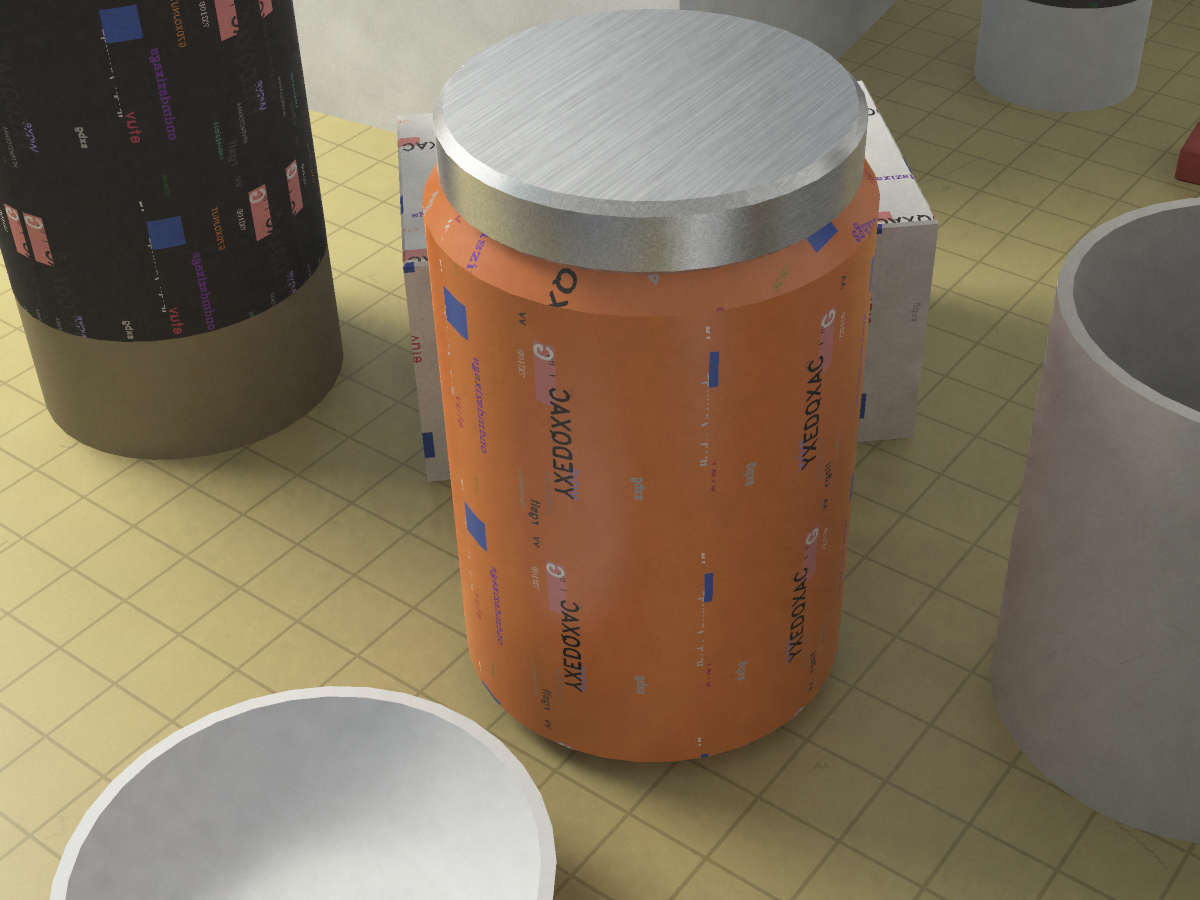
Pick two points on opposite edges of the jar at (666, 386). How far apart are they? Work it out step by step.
Physical span ≈ 8.5 cm
Edges: (439, 365), (860, 404)
Span in pixels = √((860 - 439)² + (404 - 365)²) = 423 px
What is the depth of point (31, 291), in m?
0.442
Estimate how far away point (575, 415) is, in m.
0.311
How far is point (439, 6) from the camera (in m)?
0.567
